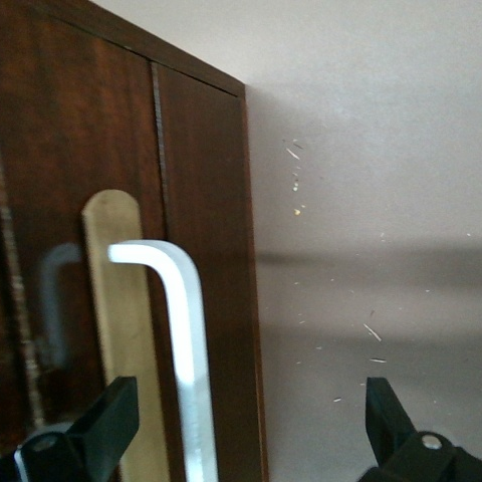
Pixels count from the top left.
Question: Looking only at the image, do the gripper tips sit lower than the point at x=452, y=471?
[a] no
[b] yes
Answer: [a] no

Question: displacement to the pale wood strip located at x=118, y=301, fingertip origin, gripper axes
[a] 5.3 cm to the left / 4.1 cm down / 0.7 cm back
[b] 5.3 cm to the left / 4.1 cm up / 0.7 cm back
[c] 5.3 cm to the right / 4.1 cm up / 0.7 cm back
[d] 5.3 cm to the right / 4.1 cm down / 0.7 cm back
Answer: [b] 5.3 cm to the left / 4.1 cm up / 0.7 cm back

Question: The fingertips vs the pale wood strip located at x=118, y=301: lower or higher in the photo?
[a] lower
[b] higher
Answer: [a] lower

